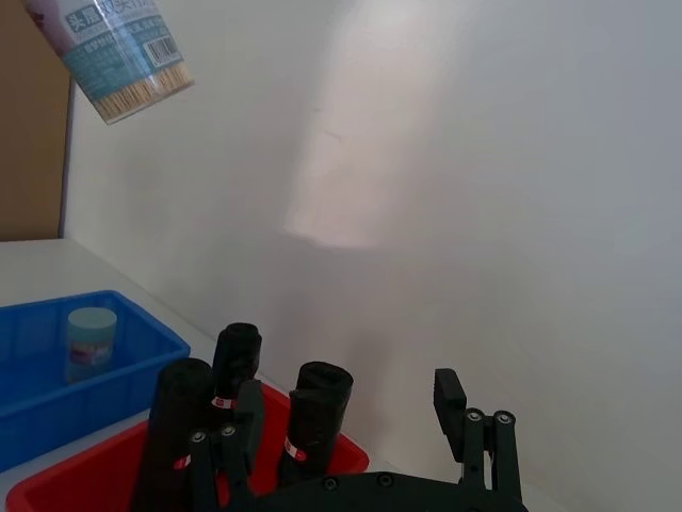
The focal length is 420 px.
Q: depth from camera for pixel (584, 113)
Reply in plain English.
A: 366 mm.
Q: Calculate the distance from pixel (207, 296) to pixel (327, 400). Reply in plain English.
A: Roughly 374 mm in a straight line.
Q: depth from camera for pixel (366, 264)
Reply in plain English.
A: 503 mm, roughly.
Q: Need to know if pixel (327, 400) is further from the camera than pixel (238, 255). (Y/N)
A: N
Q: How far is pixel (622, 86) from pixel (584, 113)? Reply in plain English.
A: 33 mm
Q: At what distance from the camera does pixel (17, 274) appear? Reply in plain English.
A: 676 mm from the camera.
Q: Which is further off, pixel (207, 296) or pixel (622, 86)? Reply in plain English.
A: I think pixel (207, 296).
